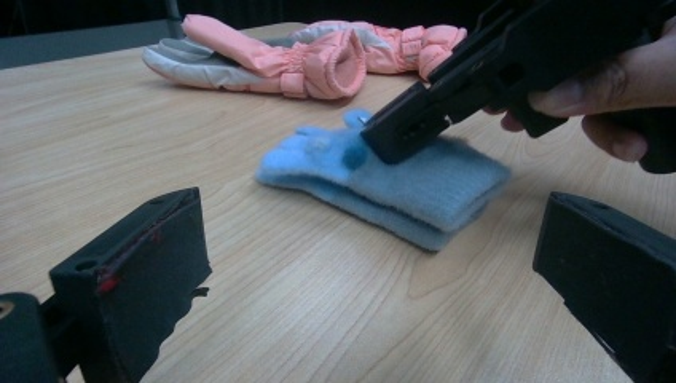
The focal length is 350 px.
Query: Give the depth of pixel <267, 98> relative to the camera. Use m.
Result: 0.330 metres
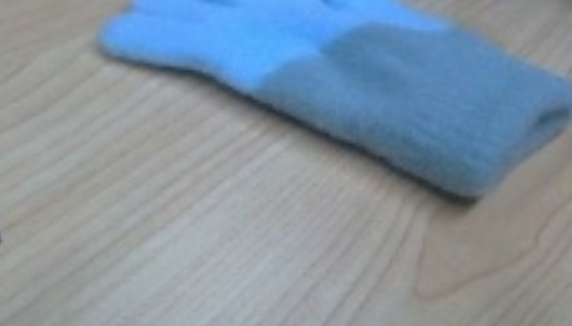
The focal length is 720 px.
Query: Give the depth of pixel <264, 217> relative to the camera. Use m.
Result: 0.172 metres
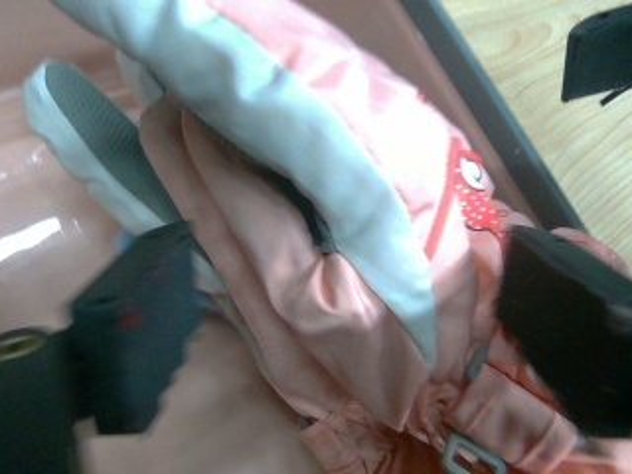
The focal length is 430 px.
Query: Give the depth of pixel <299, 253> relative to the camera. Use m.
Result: 0.089 metres
